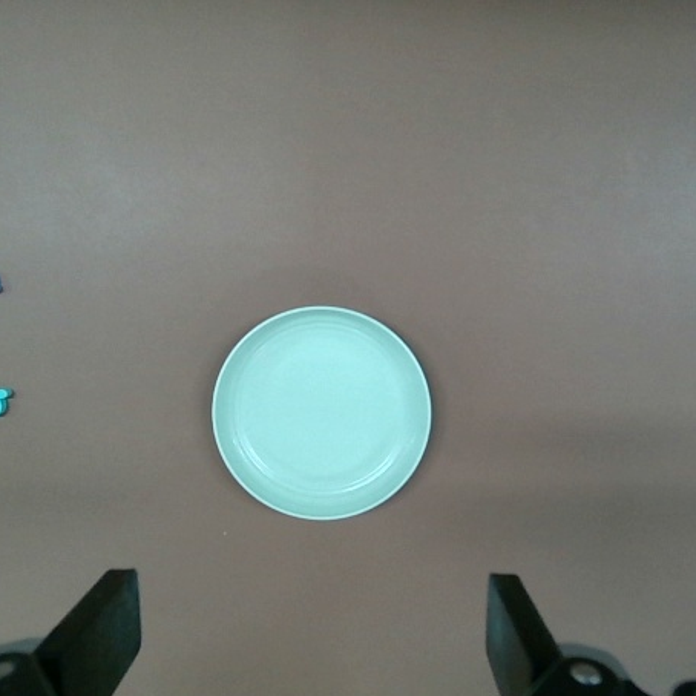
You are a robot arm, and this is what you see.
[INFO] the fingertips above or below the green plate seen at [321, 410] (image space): below
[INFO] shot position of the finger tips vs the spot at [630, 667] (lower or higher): higher
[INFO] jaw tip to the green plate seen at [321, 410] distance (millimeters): 397
